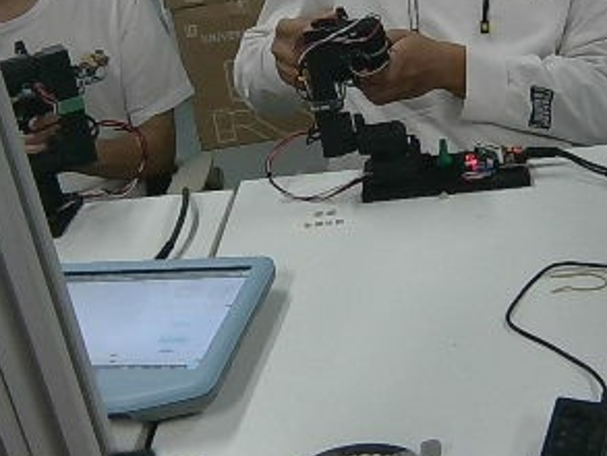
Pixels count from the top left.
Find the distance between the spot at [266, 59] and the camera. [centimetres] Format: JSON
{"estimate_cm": 149.0}
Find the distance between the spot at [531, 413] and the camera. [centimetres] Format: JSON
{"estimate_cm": 78.0}
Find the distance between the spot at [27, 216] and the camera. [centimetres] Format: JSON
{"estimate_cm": 44.1}
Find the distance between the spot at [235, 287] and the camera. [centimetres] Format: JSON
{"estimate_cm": 95.2}
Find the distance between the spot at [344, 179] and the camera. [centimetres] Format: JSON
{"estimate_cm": 117.8}
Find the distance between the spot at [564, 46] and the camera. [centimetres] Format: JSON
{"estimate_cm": 137.2}
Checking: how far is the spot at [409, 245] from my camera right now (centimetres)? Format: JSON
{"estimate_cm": 102.4}
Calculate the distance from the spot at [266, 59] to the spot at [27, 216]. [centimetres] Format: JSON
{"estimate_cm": 108.2}
